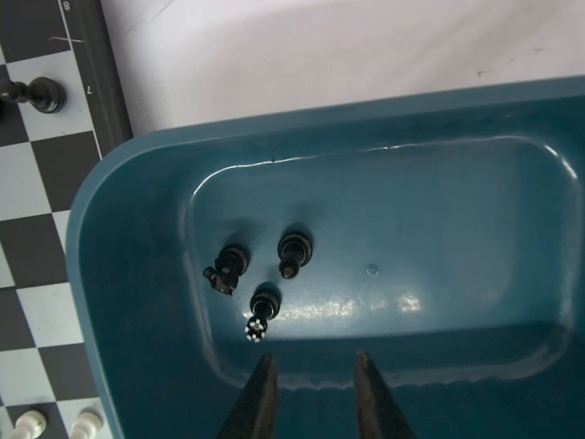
### To protect a centred gripper from the blue tray near column 526, row 224, on which side should a bumper pad go, left or right?
right

### As the wrist camera sees it, which direction, left or right, brings the gripper toward contact with the pawn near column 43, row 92?
left

### Fill the blank with left or right so the sentence is incorrect for the camera view: 'The gripper is not to the ___ of the pawn.'
right

